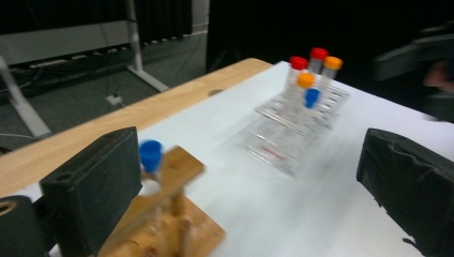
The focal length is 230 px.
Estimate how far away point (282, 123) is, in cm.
28.5
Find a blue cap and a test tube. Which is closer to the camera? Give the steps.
Blue cap: at (150, 147), depth ≈ 15.6 cm
Test tube: at (319, 53), depth ≈ 34.6 cm
Depths: 15.6 < 34.6
Closer to the camera: blue cap
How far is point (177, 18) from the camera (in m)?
2.39
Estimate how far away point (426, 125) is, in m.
0.45
